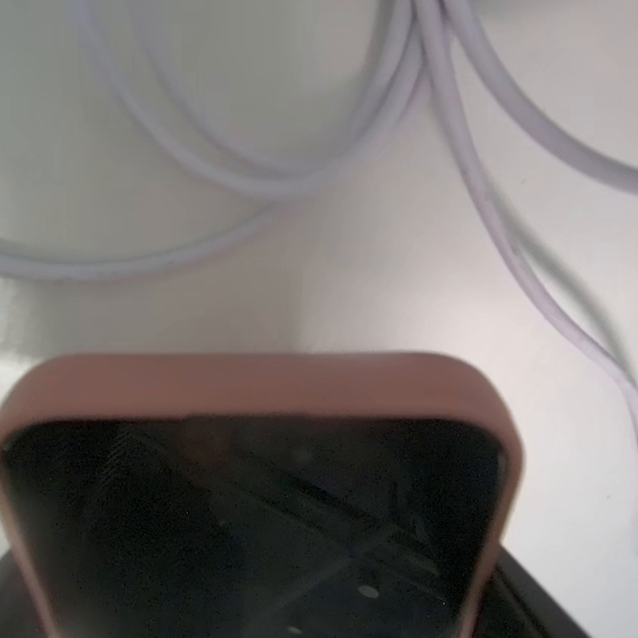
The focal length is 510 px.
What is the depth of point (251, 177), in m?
0.110
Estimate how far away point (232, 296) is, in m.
0.121
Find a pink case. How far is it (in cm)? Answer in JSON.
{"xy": [383, 386], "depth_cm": 6.4}
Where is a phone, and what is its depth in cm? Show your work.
Location: (317, 538)
Edge pixels: (8, 535), (500, 535)
Apparent span = 500 − 8 = 492 px
True span ≈ 7.2 cm
Depth = focal length × true span / apparent span = 510 × 7.2 / 492 = 7.5 cm
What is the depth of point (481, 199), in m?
0.121
